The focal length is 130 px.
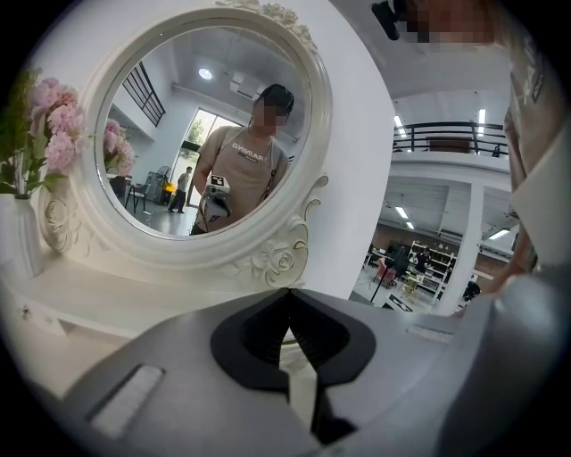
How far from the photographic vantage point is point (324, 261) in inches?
17.61

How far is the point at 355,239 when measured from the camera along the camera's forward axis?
0.560 m

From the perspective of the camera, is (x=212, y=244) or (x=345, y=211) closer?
(x=212, y=244)

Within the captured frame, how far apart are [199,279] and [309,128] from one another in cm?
40.9

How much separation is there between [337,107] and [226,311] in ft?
1.662

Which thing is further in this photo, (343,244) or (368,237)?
(368,237)

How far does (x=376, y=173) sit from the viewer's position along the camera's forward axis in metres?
0.559

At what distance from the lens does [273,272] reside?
0.298 m

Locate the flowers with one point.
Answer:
(45,134)

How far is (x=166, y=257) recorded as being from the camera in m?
0.184

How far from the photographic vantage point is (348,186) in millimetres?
424

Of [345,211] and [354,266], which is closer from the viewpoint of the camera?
[345,211]

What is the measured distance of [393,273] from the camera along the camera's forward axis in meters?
3.479

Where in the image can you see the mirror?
[201,124]

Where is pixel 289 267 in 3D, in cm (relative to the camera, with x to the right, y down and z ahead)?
(0.6, 9.8, 31.0)

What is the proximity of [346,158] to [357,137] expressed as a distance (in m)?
0.119

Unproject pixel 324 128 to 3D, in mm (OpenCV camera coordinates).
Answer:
(87, -230, 270)

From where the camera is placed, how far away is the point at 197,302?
0.223 metres

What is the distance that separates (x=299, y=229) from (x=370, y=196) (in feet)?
1.509
